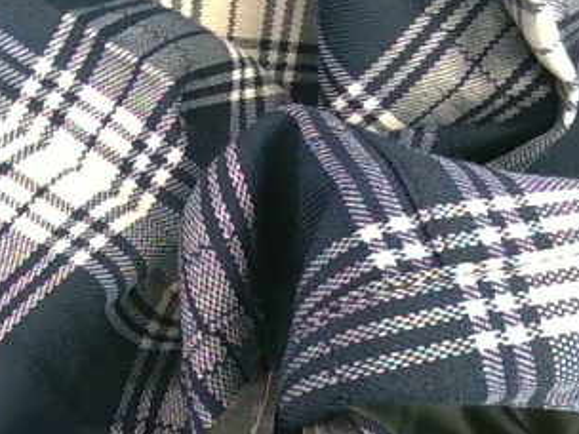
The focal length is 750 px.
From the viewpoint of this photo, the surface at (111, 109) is 0.200 meters away.
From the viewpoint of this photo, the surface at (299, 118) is 0.154 meters away.
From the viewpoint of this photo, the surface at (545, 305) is 0.130 meters away.
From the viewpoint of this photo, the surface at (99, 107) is 0.199 meters away.
